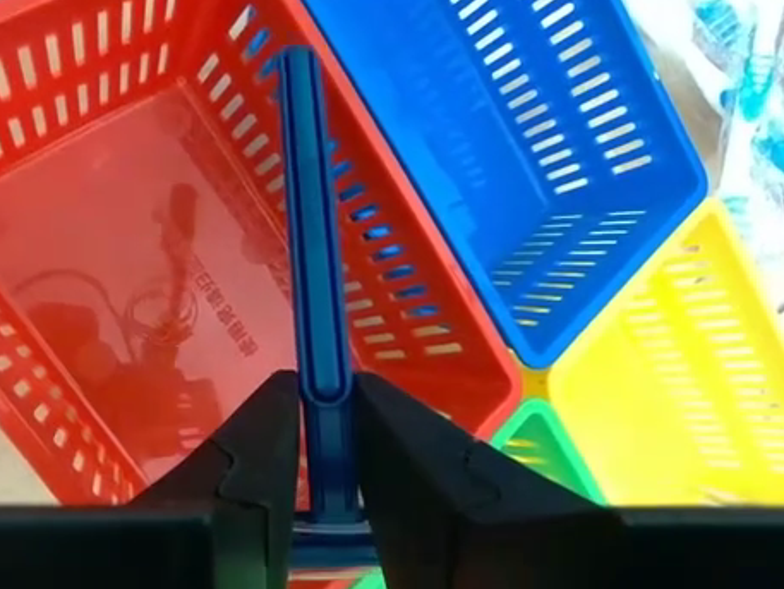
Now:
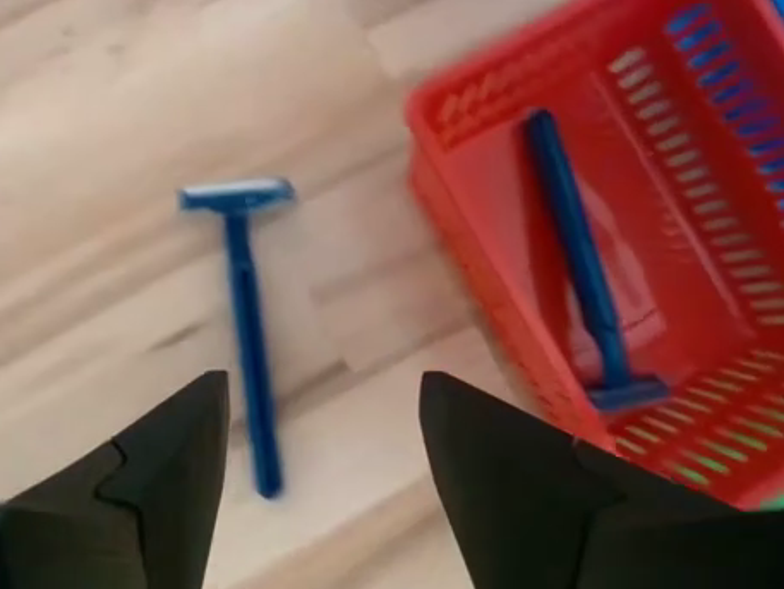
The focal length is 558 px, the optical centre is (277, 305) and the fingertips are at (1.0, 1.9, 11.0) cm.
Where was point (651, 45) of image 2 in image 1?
[221, 49]
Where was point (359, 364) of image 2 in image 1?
out of view
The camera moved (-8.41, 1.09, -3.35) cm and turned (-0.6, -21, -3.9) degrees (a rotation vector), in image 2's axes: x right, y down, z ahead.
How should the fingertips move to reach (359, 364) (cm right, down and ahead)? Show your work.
Same point in image 1: out of view, so can't triangulate
Depth: about 20.6 cm
Right of the camera = (x - centre x) * depth / focal length = (359 - 277) * 20.6 / 558 = 3.0 cm
Down from the camera = (y - centre y) * depth / focal length = (364 - 305) * 20.6 / 558 = 2.2 cm
Offset = (right, down, depth) - fingertips = (3.0, 2.2, 20.6) - (1.0, 1.9, 11.0) = (2.0, 0.3, 9.6) cm
Between the fingers? no
